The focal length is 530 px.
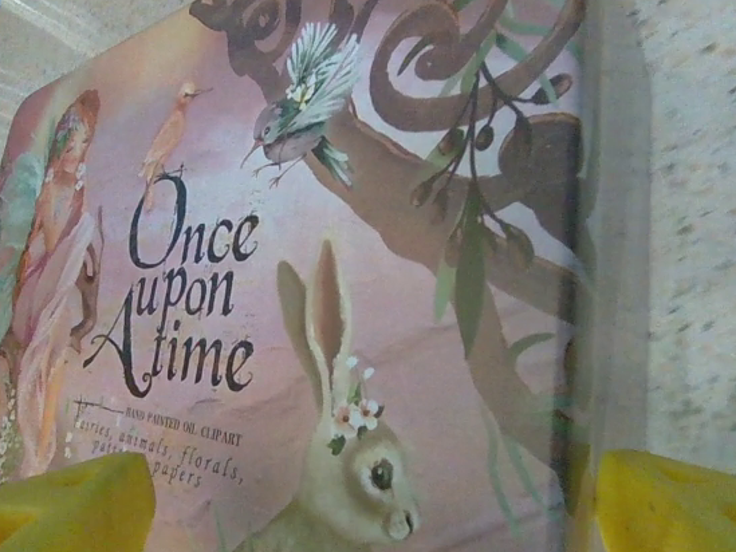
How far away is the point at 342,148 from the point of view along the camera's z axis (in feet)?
0.34

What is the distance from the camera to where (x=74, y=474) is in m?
0.08

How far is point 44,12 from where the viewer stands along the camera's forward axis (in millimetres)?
502

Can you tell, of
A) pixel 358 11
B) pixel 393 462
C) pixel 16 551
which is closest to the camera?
pixel 16 551

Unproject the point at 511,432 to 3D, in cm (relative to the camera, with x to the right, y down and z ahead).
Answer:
(2.0, 2.2, 7.5)

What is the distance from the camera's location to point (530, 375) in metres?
0.07

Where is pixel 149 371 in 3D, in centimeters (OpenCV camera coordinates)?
(-5.3, 2.3, 12.7)

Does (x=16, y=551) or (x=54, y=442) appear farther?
(x=54, y=442)

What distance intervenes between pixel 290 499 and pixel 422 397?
1.27 inches

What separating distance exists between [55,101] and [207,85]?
10.0 centimetres

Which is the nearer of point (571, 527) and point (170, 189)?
point (571, 527)

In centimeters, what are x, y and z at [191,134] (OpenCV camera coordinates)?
(-4.7, -3.8, 14.0)

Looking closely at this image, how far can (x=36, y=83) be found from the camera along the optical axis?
0.47 metres

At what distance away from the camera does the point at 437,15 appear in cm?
9.8

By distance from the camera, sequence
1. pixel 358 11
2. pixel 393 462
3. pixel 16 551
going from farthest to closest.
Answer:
pixel 358 11
pixel 393 462
pixel 16 551

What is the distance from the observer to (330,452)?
90mm

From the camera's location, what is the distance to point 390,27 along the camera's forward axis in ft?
0.34

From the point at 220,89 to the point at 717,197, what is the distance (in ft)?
0.44

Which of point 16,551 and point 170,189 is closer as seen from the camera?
point 16,551

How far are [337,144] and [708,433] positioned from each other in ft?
0.38

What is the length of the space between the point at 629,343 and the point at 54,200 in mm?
193

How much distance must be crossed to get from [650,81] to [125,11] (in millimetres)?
382

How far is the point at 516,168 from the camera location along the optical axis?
0.08 meters
